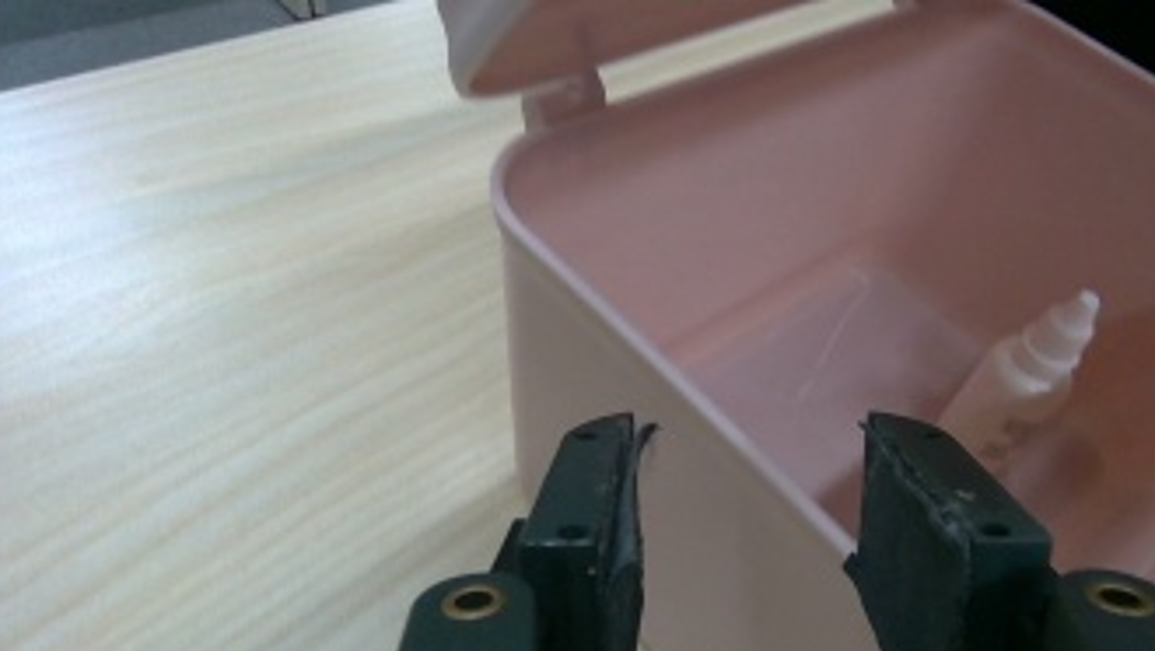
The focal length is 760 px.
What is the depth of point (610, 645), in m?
0.07
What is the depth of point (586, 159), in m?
0.20
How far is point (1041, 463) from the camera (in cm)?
30.9
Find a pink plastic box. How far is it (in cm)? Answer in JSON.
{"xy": [792, 225], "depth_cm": 30.0}
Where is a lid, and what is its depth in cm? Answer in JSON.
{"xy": [526, 43], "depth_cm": 15.9}
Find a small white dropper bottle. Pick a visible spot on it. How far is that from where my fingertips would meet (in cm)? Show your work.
Where the fingertips would meet: pixel (758, 470), depth: about 11.4 cm
Small white dropper bottle: pixel (1009, 397), depth: about 26.2 cm
Ahead = object depth - fingertip depth = 26.2 - 11.4 = 14.8 cm
Right of the fingertips: about 10.0 cm
Down from the fingertips: about -1.6 cm
Distance = sqrt(ahead^2 + right^2 + down^2) = sqrt(14.8^2 + 10.0^2 + (-1.6)^2) = 17.9 cm
